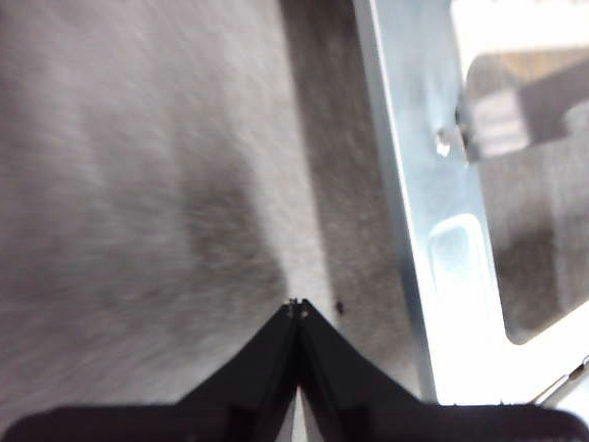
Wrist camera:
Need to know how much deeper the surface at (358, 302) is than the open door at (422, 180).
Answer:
about 0.022 m
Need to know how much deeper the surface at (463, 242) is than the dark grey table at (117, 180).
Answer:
about 0.029 m
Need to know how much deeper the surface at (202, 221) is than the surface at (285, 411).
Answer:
about 0.038 m
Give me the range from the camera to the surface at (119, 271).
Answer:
about 0.125 m
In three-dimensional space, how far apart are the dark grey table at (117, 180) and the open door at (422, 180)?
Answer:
about 0.091 m
